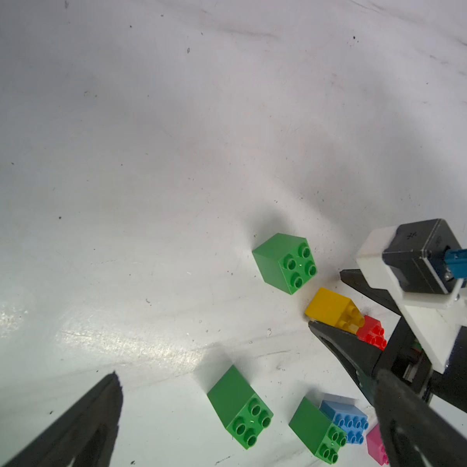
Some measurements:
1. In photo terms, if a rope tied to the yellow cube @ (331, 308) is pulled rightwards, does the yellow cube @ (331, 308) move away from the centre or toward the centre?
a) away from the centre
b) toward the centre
a
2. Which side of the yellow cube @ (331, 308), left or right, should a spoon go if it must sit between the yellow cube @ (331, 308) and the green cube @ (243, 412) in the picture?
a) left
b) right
a
